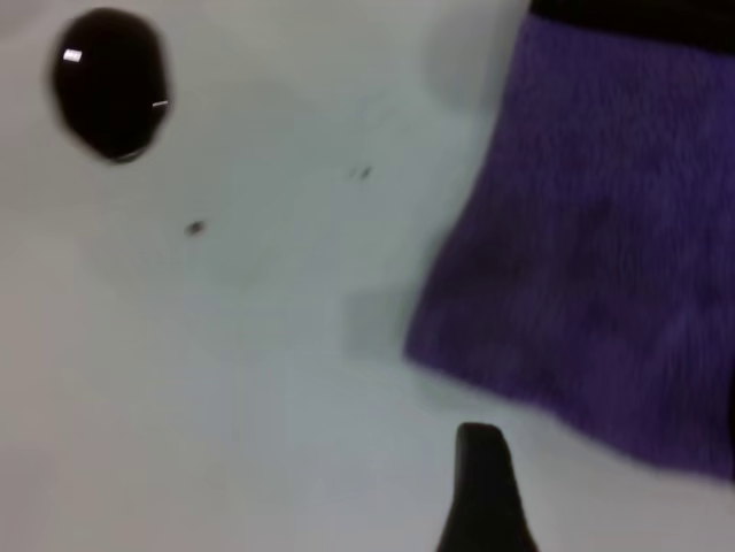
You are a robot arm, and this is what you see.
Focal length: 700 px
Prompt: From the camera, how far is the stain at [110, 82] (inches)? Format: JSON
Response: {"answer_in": 8.5}

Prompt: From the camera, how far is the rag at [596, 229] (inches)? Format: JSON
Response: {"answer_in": 7.8}

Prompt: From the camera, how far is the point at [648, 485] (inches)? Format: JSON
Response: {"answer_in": 8.8}

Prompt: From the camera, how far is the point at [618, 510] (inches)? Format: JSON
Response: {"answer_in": 8.9}

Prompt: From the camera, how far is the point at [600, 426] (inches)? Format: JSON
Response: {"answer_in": 8.1}

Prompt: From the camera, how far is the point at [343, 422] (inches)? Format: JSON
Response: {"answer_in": 9.1}

